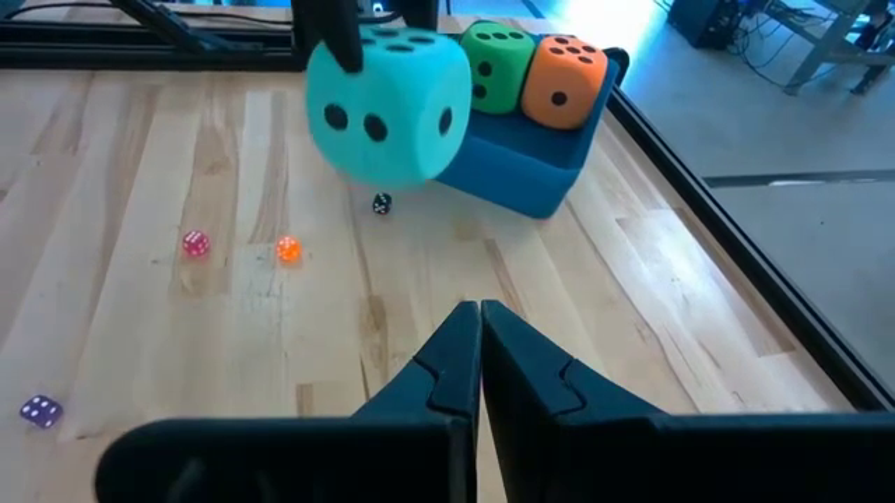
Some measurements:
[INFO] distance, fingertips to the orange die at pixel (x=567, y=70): 45 centimeters
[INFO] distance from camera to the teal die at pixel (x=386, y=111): 25 centimeters
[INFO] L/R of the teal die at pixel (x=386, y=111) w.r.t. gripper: left
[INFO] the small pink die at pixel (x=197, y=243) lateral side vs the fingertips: left
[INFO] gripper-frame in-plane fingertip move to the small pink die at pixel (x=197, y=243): left 20 centimeters / down 6 centimeters
